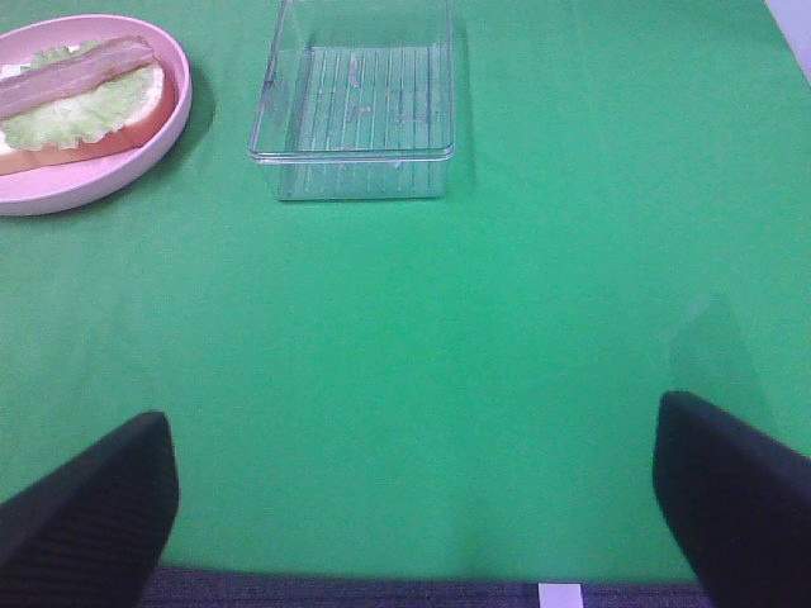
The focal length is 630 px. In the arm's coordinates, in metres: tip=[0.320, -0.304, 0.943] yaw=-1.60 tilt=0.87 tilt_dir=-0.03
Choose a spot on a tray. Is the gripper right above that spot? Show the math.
Tray: at (356, 108)
Going straight down, the gripper lands at: (393, 559)
Error right in the picture: about -0.028 m
Error up in the picture: about 0.321 m
Picture right, in the arm's axes = (cos(yaw), sin(yaw)) = (cos(-1.60), sin(-1.60)) = (-0.029, -1.000)
Picture up, in the arm's axes = (-sin(yaw), cos(yaw)) = (1.000, -0.029)
Move = error right * picture right + error up * picture up = -0.028 * (-0.029, -1.000) + 0.321 * (1.000, -0.029) = (0.322, 0.019) m
Goal = tip + move = (0.320, -0.304) + (0.322, 0.019) = (0.642, -0.285) m
Length of the move = sqrt(0.322^2 + 0.019^2) = 0.323 m
Lined up (within 0.02 m)? 0.323 >= 0.02, so no
